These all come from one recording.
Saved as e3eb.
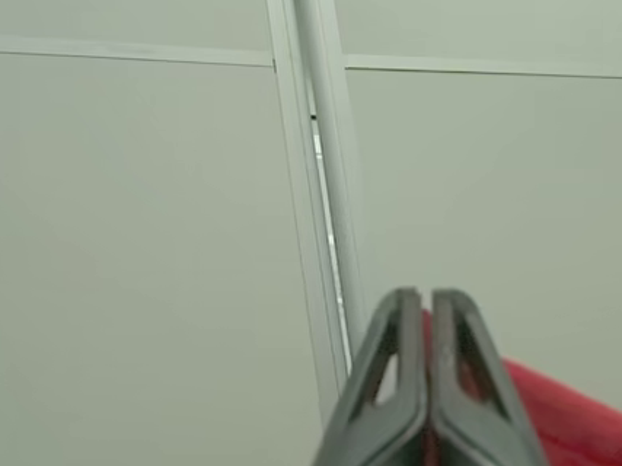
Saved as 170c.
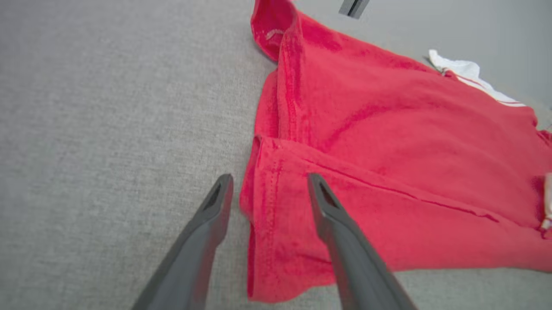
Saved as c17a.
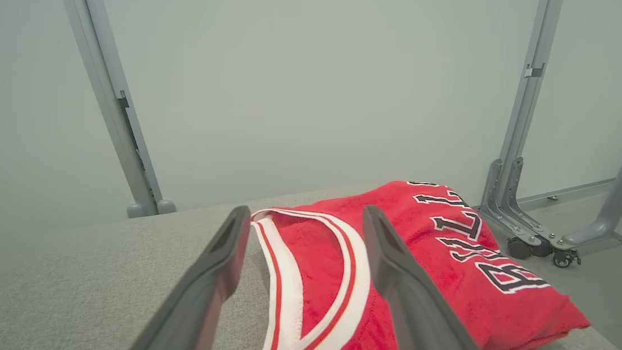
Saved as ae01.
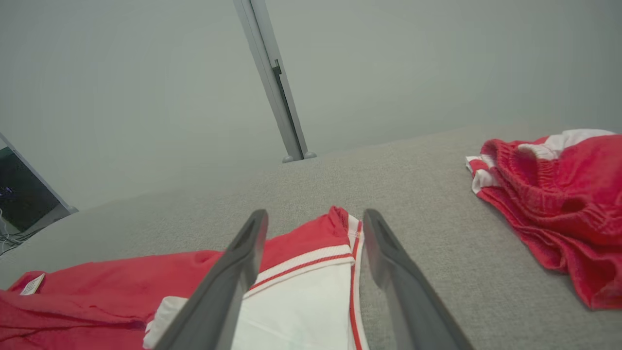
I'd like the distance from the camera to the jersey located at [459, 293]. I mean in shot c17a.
Approx. 17.2cm.
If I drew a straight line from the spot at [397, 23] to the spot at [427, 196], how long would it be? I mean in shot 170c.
Approx. 71.0cm.
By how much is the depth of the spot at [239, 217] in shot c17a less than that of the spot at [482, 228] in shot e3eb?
65.7cm.
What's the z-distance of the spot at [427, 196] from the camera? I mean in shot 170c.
Approx. 16.2cm.
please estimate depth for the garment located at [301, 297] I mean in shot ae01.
Approx. 17.4cm.
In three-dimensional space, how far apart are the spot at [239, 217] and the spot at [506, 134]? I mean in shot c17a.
Approx. 100.8cm.
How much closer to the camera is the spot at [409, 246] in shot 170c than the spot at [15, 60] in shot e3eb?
58.7cm.
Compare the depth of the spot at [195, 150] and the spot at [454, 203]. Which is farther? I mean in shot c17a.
The spot at [195, 150].
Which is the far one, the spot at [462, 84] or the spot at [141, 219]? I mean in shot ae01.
The spot at [462, 84].
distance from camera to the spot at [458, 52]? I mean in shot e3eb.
Approx. 81.6cm.
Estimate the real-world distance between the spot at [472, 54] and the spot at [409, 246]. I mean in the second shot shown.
Approx. 92.5cm.
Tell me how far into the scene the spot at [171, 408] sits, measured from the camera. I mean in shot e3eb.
Approx. 64.3cm.
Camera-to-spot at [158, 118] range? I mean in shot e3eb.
Approx. 73.1cm.
